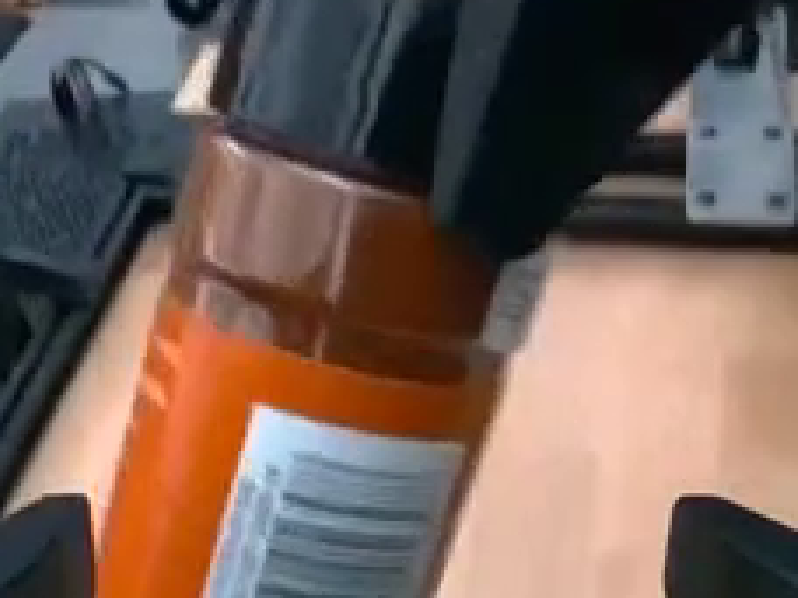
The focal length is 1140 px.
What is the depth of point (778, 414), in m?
0.477
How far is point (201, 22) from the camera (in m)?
2.510
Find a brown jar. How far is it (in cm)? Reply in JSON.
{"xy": [330, 337], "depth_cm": 12.0}
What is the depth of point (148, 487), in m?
0.130
